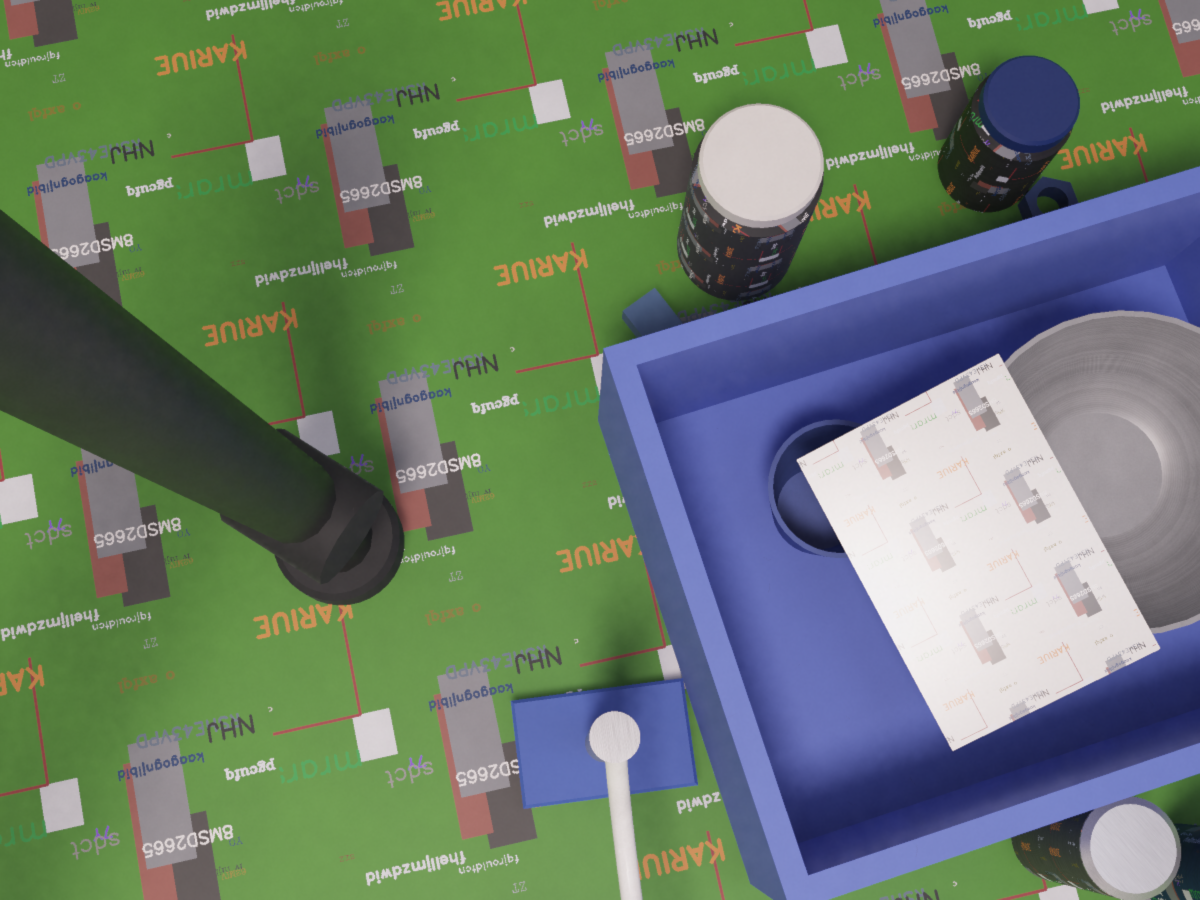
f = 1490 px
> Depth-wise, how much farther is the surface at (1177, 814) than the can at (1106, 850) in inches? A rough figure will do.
Approx. 5 inches.
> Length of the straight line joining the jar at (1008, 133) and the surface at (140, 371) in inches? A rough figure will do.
Approx. 23 inches.
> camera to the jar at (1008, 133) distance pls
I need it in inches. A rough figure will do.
Approx. 35 inches.
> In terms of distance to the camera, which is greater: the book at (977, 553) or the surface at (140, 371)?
The book at (977, 553).
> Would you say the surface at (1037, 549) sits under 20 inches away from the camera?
No.
